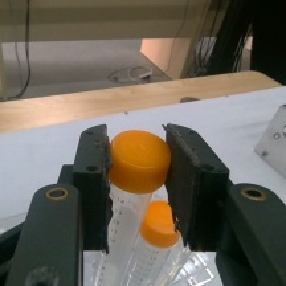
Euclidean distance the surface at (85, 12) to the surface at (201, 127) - 3.9ft
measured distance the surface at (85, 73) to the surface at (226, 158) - 5.6ft
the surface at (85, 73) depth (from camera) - 6.4ft
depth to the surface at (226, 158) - 1.3ft
